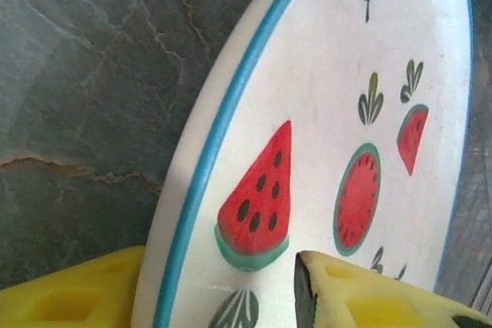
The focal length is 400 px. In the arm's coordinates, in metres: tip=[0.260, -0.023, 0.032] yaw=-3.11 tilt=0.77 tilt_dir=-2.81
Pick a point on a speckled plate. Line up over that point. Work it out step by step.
Speckled plate: at (321, 142)
Where the gripper would land: (226, 274)
Error right in the picture ≈ 0.043 m
Error up in the picture ≈ 0.023 m
Picture right, in the arm's axes = (cos(yaw), sin(yaw)) = (cos(-3.11), sin(-3.11)) = (-1.000, -0.032)
Picture up, in the arm's axes = (-sin(yaw), cos(yaw)) = (0.032, -1.000)
Move = error right · picture right + error up · picture up = 0.043 · (-1.000, -0.032) + 0.023 · (0.032, -1.000) = (-0.042, -0.024) m
Target = tip + move = (0.260, -0.023) + (-0.042, -0.024) = (0.218, -0.047) m
Distance to move = √((-0.042)² + (-0.024)²) = 0.048 m
Already lined up (within 0.02 m)? 0.048 ≥ 0.02, so no
